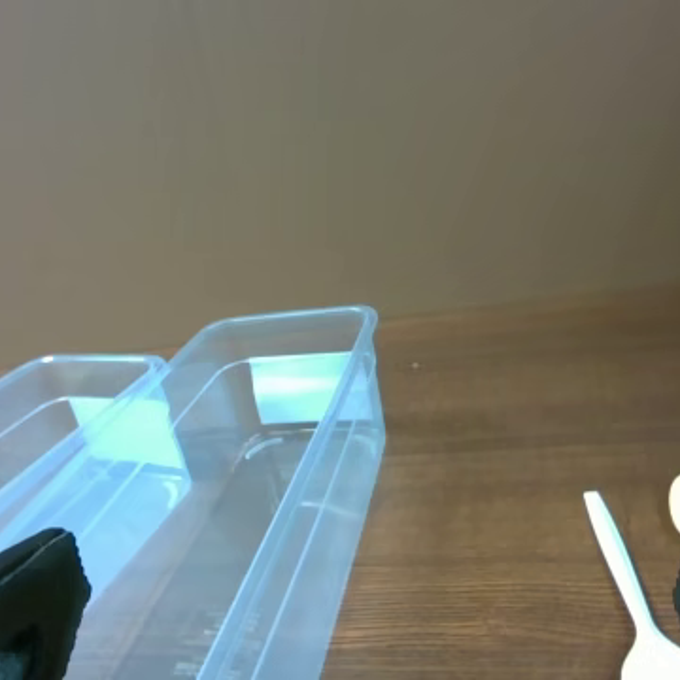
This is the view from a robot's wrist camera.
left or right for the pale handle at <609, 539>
I'd say right.
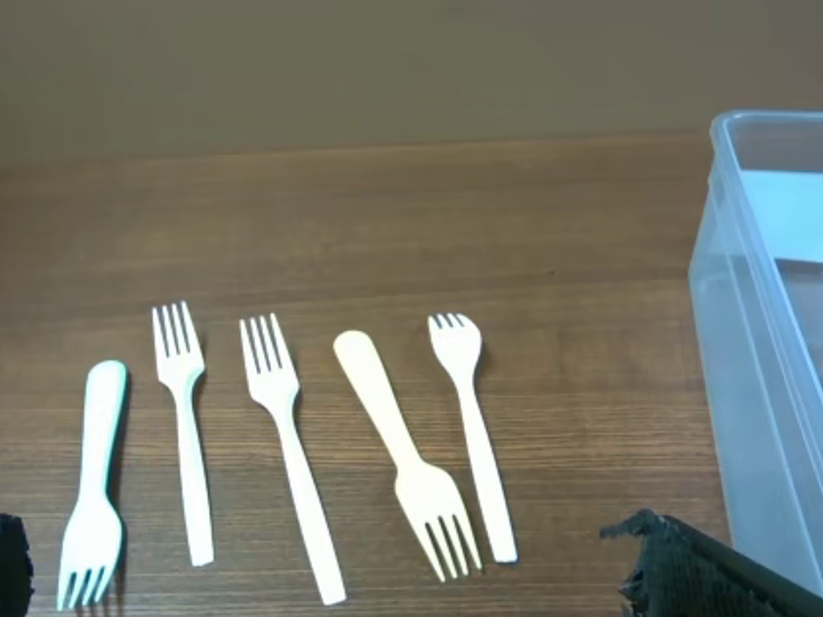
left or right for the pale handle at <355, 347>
I'd say right.
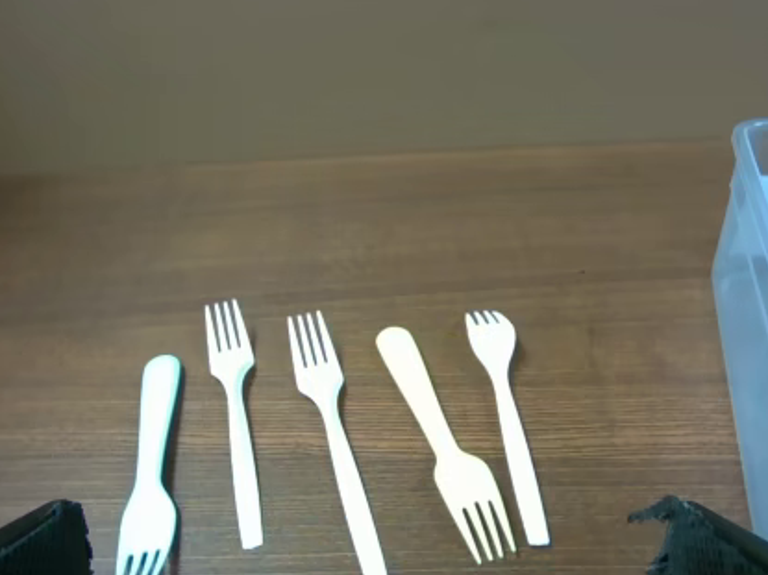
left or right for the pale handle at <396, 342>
I'd say right.
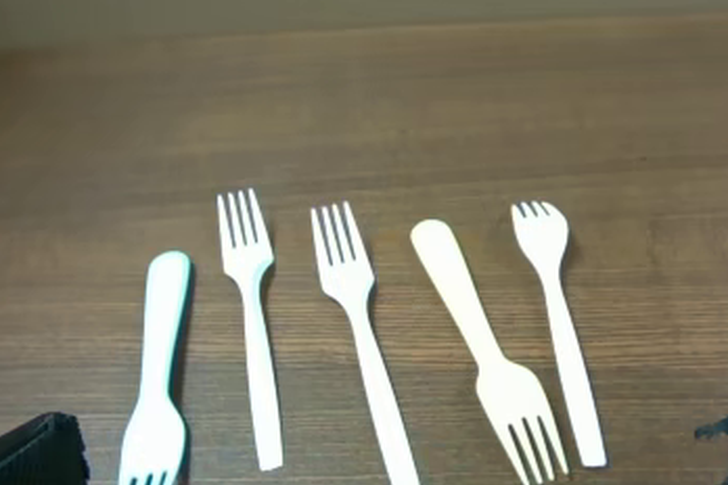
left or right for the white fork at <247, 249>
I'd say left.
